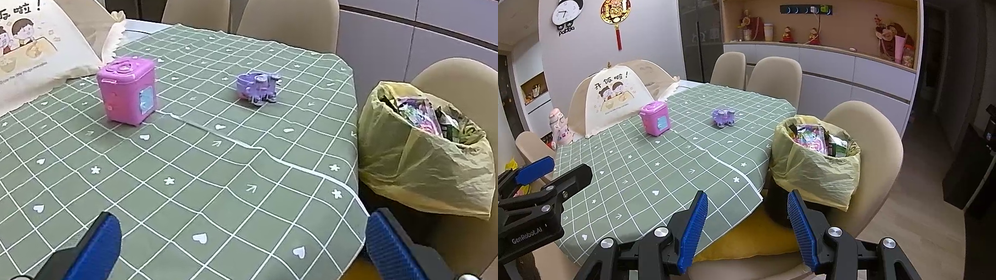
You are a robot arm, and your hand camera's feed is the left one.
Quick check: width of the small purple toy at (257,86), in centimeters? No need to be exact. 8 cm
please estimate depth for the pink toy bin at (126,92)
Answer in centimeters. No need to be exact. 50 cm
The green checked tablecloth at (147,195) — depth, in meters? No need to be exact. 0.41 m
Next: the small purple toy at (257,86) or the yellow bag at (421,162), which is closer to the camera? the yellow bag
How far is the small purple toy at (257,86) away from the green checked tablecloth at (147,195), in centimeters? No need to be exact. 28 cm
